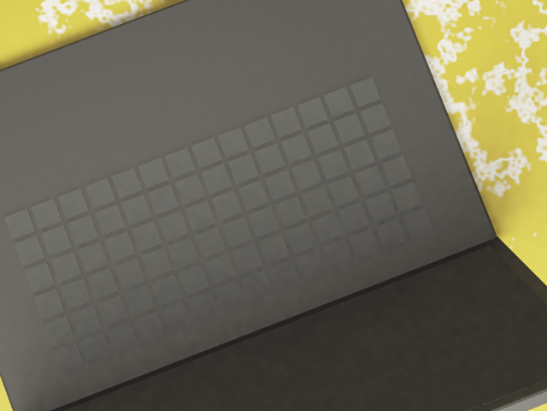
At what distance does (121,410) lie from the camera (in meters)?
0.834

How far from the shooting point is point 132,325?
878mm

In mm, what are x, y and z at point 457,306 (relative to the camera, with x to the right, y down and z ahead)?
(112, 62, 807)

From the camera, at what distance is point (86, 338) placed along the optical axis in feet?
2.874

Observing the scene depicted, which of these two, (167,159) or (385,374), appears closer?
(385,374)

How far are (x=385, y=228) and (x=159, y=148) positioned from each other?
0.160 metres

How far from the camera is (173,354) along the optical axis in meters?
0.876

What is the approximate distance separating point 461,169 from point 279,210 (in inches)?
4.92

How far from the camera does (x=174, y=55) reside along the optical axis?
896 millimetres

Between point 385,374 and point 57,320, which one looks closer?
point 385,374

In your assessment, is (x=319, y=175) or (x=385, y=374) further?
(x=319, y=175)

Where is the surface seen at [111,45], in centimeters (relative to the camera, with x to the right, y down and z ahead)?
(-10.9, -10.8, 89.7)

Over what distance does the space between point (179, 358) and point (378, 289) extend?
0.139 meters

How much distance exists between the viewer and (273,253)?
88.2 centimetres

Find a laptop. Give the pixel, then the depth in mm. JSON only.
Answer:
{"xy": [252, 223], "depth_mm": 884}

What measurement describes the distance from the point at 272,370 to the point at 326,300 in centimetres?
8.4

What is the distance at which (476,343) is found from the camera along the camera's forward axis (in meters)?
0.755

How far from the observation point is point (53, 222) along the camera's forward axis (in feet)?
2.899
